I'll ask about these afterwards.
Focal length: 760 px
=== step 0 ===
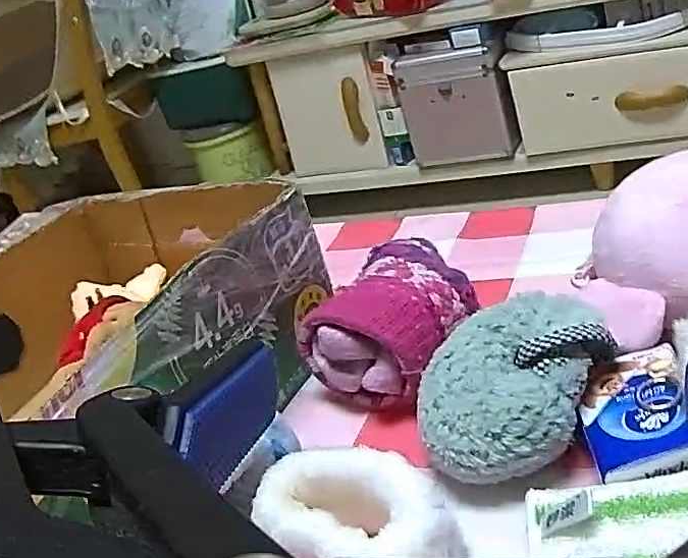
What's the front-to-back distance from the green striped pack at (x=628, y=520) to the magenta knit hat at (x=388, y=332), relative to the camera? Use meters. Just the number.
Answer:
0.115
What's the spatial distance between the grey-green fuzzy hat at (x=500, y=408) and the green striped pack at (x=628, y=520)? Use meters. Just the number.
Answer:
0.070
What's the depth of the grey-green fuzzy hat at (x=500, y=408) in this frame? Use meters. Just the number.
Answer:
0.282
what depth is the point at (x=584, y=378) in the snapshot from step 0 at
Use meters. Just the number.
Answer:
0.296
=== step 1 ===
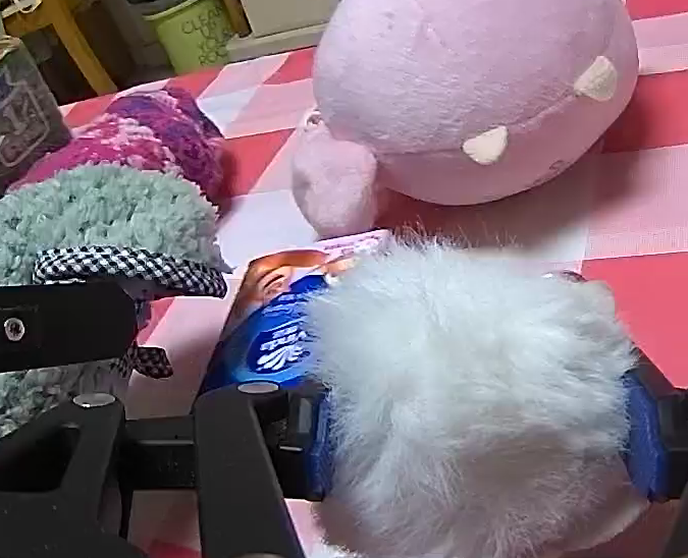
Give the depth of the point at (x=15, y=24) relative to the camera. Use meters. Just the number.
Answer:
1.565
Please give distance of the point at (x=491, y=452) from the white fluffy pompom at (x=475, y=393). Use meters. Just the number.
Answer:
0.009
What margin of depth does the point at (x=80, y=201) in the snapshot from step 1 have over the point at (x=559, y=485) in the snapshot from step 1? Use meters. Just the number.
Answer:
0.081
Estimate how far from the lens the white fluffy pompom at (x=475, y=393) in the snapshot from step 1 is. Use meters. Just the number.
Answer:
0.108
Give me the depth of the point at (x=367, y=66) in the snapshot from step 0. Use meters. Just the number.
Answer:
1.470
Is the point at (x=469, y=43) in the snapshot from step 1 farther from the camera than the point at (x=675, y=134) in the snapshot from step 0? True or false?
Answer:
False.
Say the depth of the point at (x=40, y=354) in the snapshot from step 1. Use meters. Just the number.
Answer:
0.141
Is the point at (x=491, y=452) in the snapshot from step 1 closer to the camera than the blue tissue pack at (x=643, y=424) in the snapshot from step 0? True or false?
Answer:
True.
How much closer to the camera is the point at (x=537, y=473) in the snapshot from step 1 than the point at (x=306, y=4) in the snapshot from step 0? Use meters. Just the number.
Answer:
1.460
